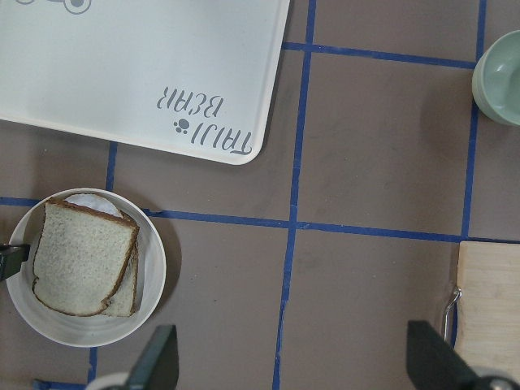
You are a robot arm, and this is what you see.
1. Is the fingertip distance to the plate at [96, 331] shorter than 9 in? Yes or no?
No
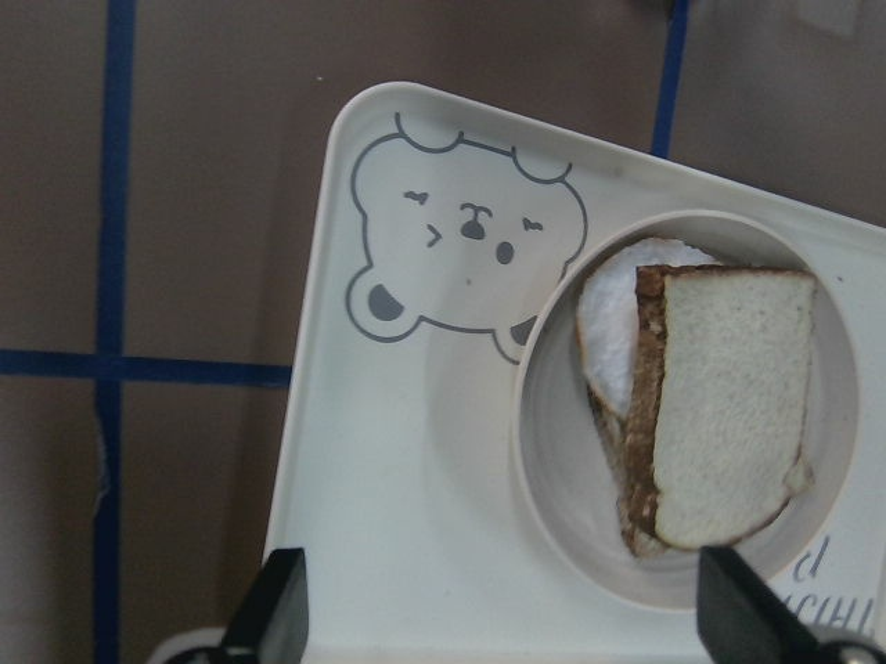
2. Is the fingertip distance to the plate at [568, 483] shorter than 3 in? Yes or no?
No
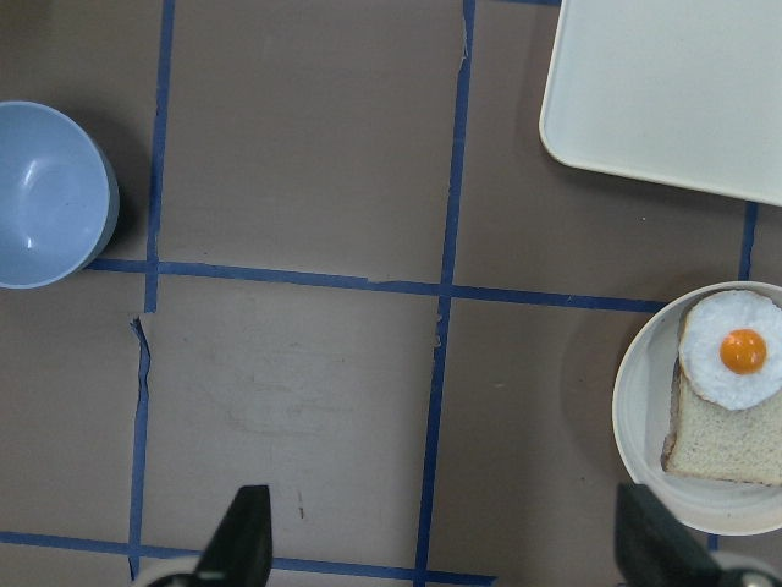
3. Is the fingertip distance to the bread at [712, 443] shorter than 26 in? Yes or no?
Yes
